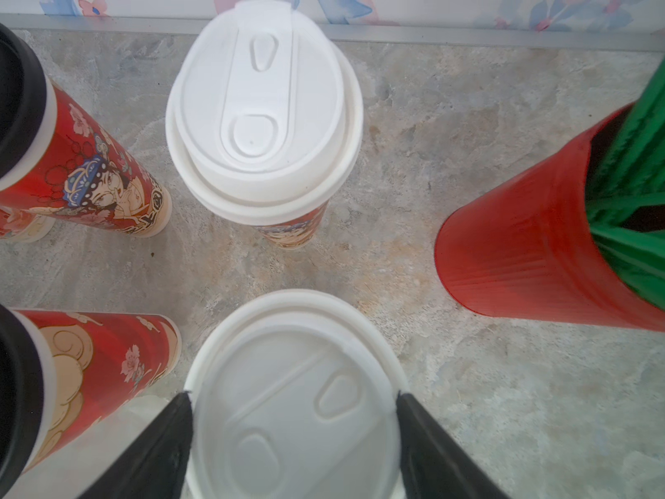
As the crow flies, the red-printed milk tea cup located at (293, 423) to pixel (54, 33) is 504 mm.
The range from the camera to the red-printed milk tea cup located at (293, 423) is 102 mm.
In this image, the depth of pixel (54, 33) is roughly 310 mm.
